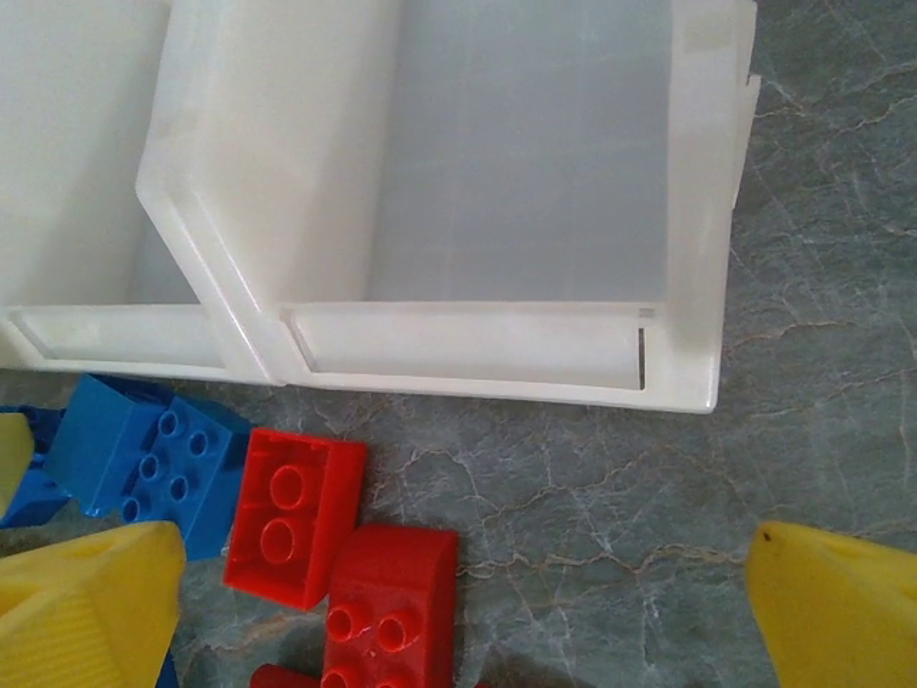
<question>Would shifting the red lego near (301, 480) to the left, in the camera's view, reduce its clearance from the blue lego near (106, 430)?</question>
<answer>yes</answer>
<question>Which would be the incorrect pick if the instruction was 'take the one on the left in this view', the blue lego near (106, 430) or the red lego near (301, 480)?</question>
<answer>the red lego</answer>
